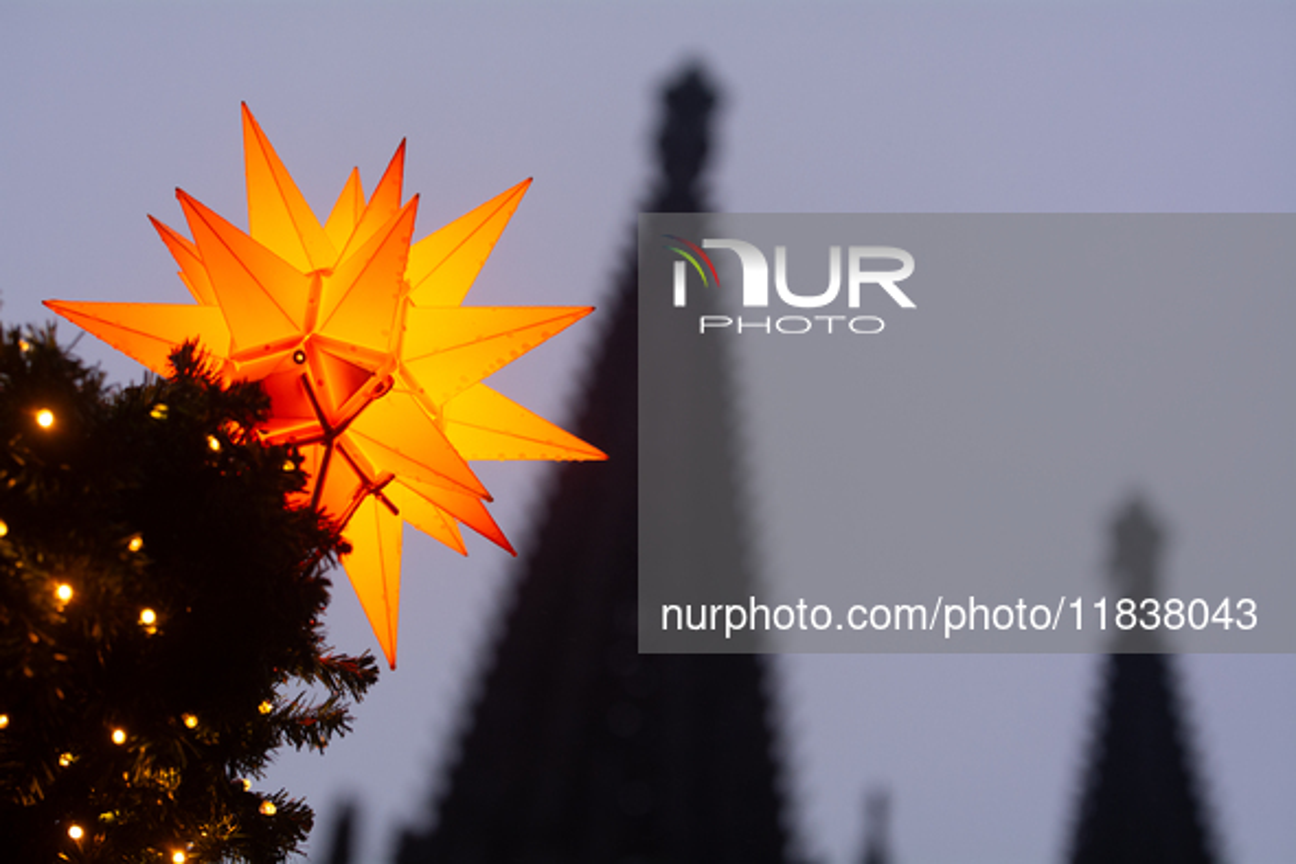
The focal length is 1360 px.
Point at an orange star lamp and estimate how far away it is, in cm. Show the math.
Position in the image: (358, 356)
Endpoints: (183, 194), (512, 549)
Size in the image = √((512 - 183)² + (549 - 194)²) = 484 px
Actual size ≈ 56.0 cm
Depth = focal length × actual size / size in the image = 1360 × 56.0 / 484 = 157.4 cm
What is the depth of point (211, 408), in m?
1.383
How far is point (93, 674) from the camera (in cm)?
133.3
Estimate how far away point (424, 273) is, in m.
1.631
